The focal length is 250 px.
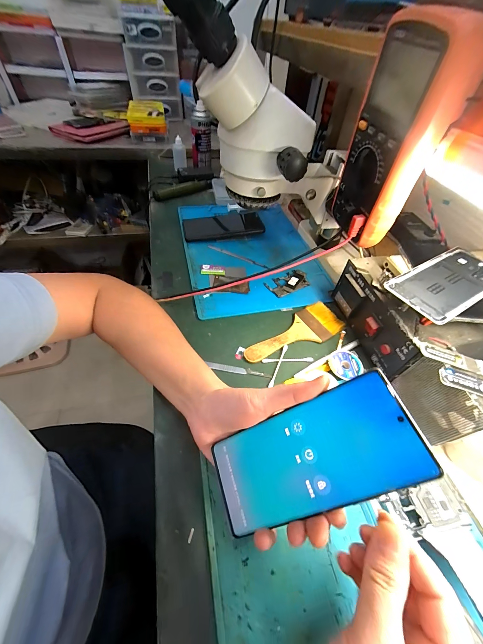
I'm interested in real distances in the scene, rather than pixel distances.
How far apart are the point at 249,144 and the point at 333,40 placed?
237 millimetres

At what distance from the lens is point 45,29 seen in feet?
2.49

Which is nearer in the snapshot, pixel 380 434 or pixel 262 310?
pixel 380 434

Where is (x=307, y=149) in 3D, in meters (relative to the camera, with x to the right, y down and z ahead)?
(0.084, -0.218, 0.321)

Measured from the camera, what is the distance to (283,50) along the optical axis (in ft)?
1.64

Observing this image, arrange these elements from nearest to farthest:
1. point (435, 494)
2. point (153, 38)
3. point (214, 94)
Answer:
point (435, 494)
point (214, 94)
point (153, 38)

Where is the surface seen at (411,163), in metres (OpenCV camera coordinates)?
(0.154, -0.143, 0.229)

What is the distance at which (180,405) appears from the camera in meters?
0.26

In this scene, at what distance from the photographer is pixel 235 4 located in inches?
21.53

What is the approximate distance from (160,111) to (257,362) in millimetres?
874

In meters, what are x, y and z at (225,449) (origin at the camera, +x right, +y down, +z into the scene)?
(-0.014, 0.114, 0.225)

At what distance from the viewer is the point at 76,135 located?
72.9cm

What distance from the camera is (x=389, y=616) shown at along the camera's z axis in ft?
0.44

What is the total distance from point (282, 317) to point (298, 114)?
0.26 metres

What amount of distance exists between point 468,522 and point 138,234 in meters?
1.04

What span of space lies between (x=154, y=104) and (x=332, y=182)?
0.74 meters

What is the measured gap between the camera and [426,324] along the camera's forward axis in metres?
0.29

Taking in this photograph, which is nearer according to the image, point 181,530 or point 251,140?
point 181,530

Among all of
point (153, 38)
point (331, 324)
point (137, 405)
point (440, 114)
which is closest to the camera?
point (440, 114)

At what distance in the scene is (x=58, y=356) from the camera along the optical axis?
1.12 meters

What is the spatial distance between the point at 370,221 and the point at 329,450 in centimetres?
23.6

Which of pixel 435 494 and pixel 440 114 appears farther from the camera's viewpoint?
pixel 435 494

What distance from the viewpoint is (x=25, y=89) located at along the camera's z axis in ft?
3.04
